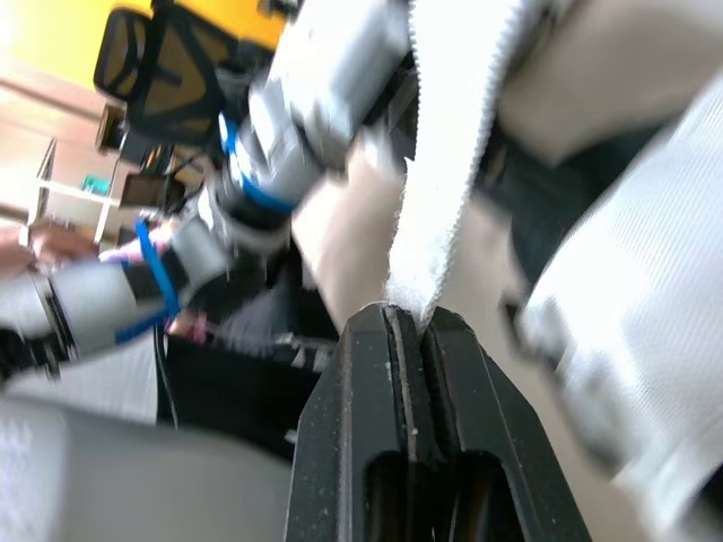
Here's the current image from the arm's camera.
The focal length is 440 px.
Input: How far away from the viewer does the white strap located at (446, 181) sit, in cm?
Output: 7.2
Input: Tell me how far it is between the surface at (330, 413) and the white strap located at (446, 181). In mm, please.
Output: 41
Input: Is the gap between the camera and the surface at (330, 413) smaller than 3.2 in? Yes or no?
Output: Yes
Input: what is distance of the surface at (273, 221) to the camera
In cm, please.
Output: 28.9
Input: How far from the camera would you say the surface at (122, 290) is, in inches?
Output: 11.4
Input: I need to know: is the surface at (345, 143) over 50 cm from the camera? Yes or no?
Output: No
